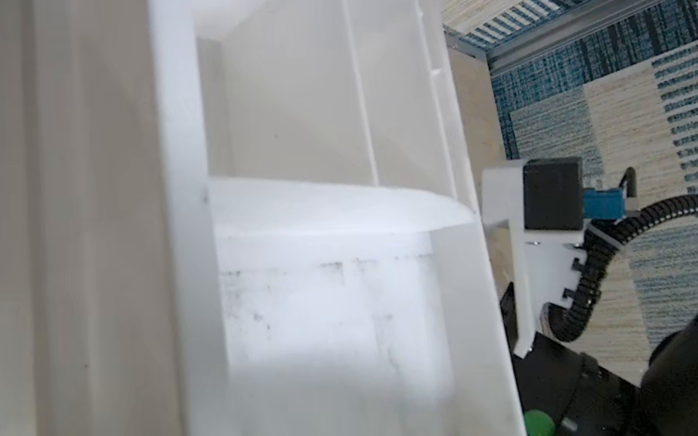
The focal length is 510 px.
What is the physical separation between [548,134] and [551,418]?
64.6 cm

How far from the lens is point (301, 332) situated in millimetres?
166

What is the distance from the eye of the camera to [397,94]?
7.62 inches

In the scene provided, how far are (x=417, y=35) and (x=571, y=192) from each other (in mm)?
131

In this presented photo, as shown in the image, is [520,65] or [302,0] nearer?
[302,0]

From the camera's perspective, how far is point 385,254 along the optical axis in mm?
199

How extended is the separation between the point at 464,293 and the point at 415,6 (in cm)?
10.7

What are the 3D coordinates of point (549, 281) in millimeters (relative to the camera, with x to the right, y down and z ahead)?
(102, 31, 292)

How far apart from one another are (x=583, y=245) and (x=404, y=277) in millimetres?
127

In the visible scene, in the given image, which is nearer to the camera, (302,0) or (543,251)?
(302,0)

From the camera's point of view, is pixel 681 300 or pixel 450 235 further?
pixel 681 300

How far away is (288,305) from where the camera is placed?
16.4cm

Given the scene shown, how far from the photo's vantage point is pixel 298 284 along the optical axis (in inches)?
6.62

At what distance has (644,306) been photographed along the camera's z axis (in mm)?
770

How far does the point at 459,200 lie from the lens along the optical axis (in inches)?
7.72

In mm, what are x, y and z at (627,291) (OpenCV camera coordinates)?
(376, 93, 785)

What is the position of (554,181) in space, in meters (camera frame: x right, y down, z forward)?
(0.100, -0.018, 0.276)

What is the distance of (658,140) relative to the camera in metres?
0.757

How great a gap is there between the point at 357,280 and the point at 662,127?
712 mm

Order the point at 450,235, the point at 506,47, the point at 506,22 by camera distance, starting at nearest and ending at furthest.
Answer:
the point at 450,235 < the point at 506,22 < the point at 506,47

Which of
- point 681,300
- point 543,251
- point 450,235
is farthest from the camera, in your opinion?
point 681,300

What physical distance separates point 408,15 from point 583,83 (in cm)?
71.8

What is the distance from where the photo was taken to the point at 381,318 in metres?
0.194
